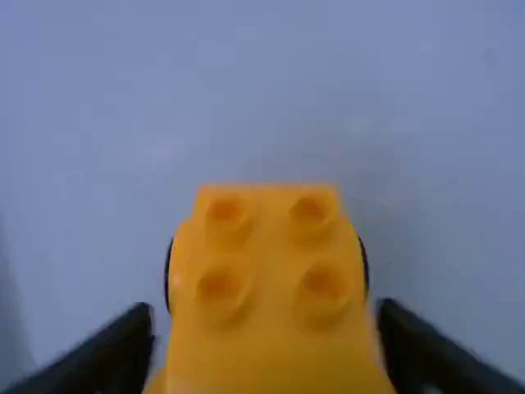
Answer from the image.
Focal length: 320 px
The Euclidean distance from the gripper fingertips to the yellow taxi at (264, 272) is 2.9 cm.
